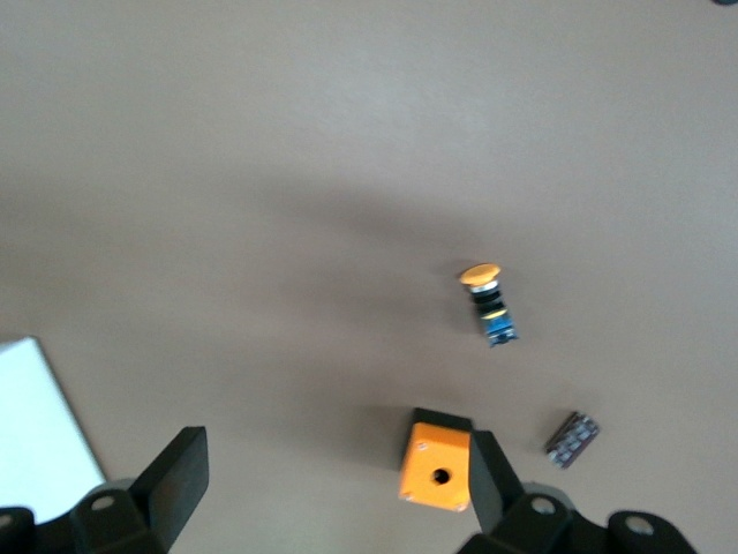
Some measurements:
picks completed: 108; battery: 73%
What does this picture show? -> It shows a plain greyish surface with a few small objects on it, seen from above with the dark jaws of your gripper at the bottom edge.
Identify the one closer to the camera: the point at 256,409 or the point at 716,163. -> The point at 716,163.
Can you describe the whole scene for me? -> You are looking at a smooth, greyish surface with soft shadows across it. An orange and black block, a small piece with a yellow cap and a blue end, and a small dark patterned piece lie on it, with a pale, flat-faced object at the left edge. Two black gripper jaws reach in from the bottom.
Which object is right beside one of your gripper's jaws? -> The orange and black block is next to your right jaw.
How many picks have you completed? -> You have completed 108 picks.
